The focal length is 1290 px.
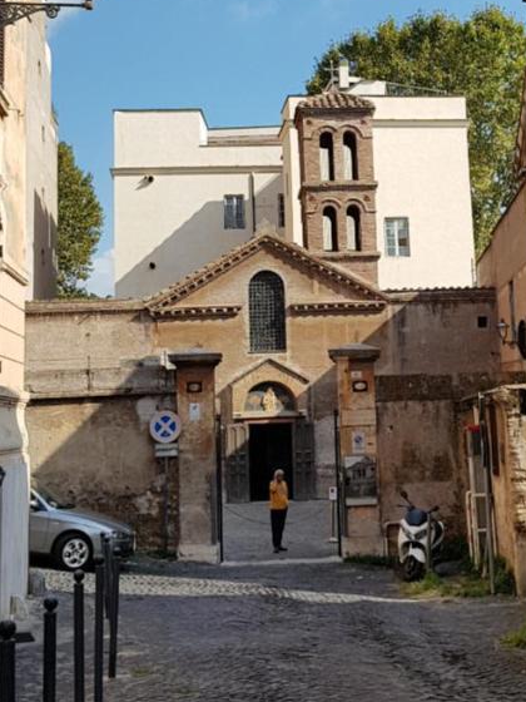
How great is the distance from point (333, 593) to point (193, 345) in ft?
77.9

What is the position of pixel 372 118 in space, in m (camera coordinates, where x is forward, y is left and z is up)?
(50.45, -4.35, 9.20)

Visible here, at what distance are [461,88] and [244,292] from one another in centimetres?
1884

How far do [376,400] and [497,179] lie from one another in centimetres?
3631

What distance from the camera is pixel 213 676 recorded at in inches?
423

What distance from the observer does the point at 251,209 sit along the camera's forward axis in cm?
5667

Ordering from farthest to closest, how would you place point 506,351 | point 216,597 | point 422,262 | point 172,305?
point 422,262
point 172,305
point 506,351
point 216,597

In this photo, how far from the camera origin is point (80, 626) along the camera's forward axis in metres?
8.42

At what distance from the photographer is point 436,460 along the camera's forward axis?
21.1 metres

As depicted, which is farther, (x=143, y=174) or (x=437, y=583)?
(x=143, y=174)

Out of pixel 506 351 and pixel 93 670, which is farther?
pixel 506 351

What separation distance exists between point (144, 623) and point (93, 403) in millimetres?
9888

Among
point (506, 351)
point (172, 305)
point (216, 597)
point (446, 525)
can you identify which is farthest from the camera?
point (172, 305)

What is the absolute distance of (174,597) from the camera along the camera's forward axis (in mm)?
17272

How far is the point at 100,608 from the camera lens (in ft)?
31.6

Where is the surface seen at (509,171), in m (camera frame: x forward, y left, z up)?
(54.85, -10.60, 7.73)

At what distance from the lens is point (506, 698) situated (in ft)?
30.9

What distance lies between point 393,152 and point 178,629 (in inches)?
1567

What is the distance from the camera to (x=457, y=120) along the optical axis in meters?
51.8

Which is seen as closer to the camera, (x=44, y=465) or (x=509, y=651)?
(x=509, y=651)

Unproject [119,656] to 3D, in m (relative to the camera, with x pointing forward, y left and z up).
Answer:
(11.88, 1.27, -2.70)

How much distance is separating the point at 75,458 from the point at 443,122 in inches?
1264

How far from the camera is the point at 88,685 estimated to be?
33.9 ft
